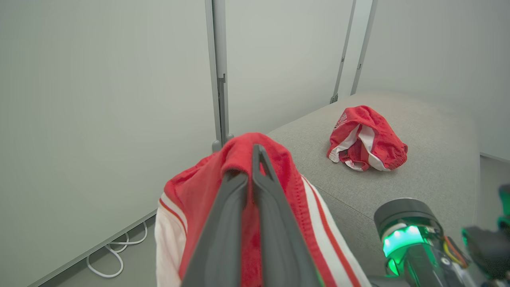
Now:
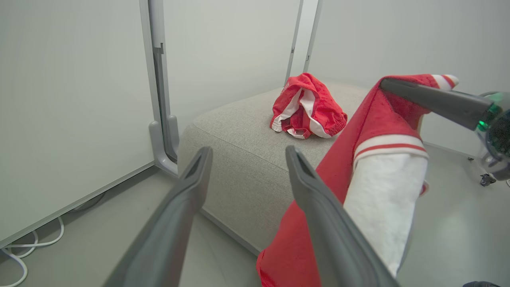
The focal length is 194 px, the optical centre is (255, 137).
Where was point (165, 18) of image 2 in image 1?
[227, 52]
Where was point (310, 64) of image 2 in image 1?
[361, 73]
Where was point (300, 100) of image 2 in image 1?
[359, 134]
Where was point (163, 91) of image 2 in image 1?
[224, 114]
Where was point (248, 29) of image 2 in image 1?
[298, 47]
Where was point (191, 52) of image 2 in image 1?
[248, 77]
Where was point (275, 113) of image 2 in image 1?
[333, 144]
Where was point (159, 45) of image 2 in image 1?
[222, 76]
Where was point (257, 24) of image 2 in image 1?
[307, 41]
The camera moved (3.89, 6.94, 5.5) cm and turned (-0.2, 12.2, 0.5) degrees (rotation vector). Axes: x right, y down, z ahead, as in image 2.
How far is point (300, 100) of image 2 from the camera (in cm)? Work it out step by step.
Same point in image 1: (359, 134)
Lens distortion: small
With the camera's turn undone = (359, 134) rotated by (0.2, -12.2, -0.5) degrees = (311, 133)
Parallax in y = 133 - 100 = 33 px
Pixels from centre = 133 - 137 = -4 px
Depth = (focal length * move down - pixels from centre * move ahead) / parallax = (194 * 6.94 - (-4) * 5.5) / 33 = (1346.36 - (-22)) / 33 = 1368.36 / 33 = 41.5 cm
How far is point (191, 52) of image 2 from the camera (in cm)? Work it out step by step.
Same point in image 1: (248, 77)
Lens distortion: small
With the camera's turn undone = (248, 77) rotated by (0.2, -12.2, -0.5) degrees = (205, 75)
Parallax in y = 75 - 52 = 23 px
Pixels from centre = 75 - 137 = -62 px
Depth = (focal length * move down - pixels from centre * move ahead) / parallax = (194 * 6.94 - (-62) * 5.5) / 23 = (1346.36 - (-341)) / 23 = 1687.36 / 23 = 73.4 cm
